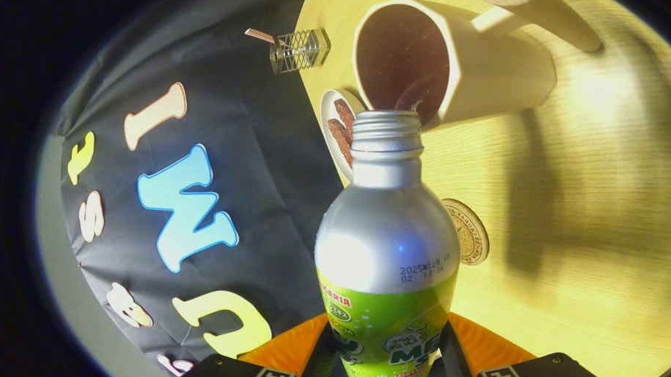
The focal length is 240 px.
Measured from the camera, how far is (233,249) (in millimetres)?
621

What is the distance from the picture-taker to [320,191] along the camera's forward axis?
0.673 metres

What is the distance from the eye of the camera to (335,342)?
0.367 ft

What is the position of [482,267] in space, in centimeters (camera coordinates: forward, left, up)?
(23.6, -17.4, -10.7)

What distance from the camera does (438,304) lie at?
0.267ft

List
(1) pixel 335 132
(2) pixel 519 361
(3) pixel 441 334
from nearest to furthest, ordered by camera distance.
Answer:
(2) pixel 519 361 < (3) pixel 441 334 < (1) pixel 335 132

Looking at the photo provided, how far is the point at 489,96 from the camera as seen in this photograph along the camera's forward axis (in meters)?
0.078

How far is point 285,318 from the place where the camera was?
0.623m

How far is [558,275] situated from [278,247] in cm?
63.0

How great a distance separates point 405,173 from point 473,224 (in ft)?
0.635

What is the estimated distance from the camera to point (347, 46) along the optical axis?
13.41 inches

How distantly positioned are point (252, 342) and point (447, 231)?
2.657 ft

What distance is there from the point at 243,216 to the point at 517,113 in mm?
649

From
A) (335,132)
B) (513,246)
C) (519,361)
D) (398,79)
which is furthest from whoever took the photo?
(335,132)

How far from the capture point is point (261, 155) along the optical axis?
65.6cm

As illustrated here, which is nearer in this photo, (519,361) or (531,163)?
(519,361)

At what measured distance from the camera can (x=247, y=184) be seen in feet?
2.110

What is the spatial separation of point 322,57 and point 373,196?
461 mm

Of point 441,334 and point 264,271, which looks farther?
point 264,271

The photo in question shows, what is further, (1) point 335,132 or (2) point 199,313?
(2) point 199,313

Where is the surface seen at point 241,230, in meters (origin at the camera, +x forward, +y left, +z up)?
(0.630, 0.265, -0.123)

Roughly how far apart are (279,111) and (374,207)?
2.210 ft

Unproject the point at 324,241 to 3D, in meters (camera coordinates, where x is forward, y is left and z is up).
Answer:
(0.090, 0.005, -0.023)
